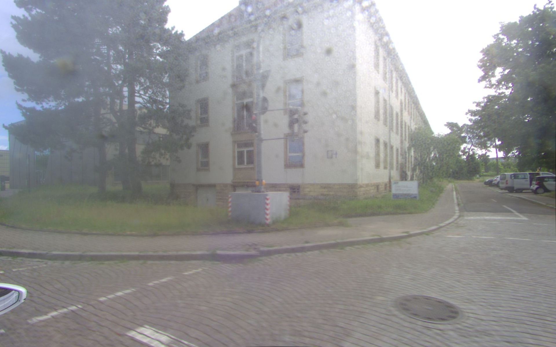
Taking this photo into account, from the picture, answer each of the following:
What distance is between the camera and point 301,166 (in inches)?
728

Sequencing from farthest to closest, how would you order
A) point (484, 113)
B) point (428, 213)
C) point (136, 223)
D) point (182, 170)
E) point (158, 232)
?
point (182, 170) → point (484, 113) → point (428, 213) → point (136, 223) → point (158, 232)

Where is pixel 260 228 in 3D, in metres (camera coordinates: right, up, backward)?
(-0.50, -1.34, -8.04)

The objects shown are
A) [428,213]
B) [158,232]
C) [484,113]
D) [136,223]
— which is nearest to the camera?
[158,232]

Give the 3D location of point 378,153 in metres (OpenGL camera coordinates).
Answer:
(7.62, 1.85, -21.68)

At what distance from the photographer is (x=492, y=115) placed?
65.2 ft

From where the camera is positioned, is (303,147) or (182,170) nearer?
(303,147)

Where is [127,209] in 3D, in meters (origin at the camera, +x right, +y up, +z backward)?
(-5.66, -1.10, -10.67)

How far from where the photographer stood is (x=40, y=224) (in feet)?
28.2

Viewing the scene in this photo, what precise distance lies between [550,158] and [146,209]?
995 inches

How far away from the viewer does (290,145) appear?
21.9 m

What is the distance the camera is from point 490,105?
66.8ft

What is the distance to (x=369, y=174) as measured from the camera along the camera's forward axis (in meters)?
19.0

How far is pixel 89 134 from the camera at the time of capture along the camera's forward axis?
50.7ft

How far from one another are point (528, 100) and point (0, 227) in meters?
29.8

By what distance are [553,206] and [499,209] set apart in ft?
12.6

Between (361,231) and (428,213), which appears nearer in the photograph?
(361,231)

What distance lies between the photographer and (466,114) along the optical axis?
22.6m

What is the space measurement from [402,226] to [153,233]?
7649 millimetres

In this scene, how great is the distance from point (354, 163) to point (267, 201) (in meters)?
9.85

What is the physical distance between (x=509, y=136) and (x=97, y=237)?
78.1 feet

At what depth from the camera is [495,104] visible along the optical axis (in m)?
20.2
